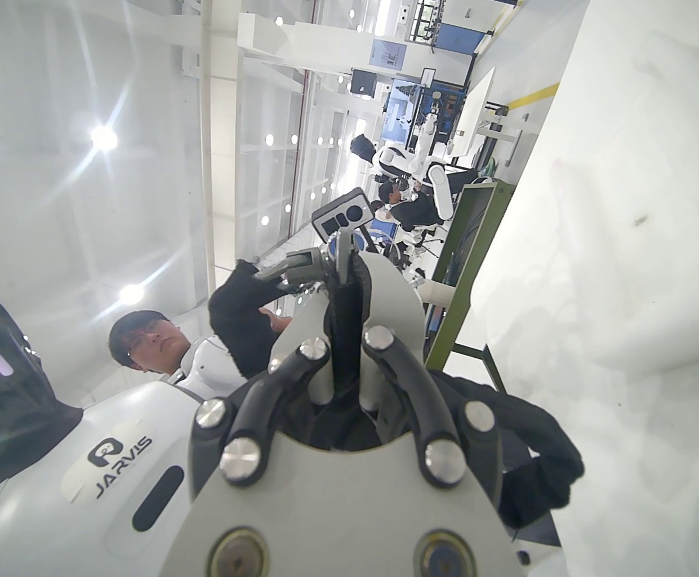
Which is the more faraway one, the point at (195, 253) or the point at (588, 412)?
The point at (195, 253).
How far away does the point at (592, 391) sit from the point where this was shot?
9.6 inches.
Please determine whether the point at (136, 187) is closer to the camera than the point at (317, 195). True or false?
True.
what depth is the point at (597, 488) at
8.3 inches.
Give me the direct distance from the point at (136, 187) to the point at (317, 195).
139.3 inches.
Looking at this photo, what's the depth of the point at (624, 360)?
8.6 inches.
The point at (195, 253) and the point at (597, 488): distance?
194.4 inches.
